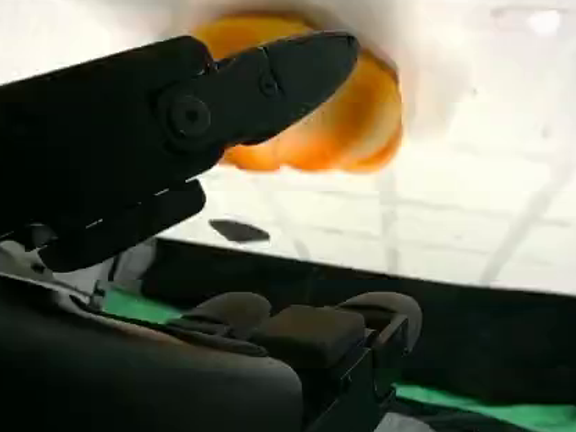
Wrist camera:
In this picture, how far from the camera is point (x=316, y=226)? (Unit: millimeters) Looks like 463 mm.
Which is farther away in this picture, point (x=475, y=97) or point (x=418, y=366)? My answer is point (x=418, y=366).
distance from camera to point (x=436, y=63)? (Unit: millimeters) The depth is 207 mm.
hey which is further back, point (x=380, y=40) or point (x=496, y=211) The farther one is point (x=496, y=211).
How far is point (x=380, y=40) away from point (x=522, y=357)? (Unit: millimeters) My estimate is 717 mm.
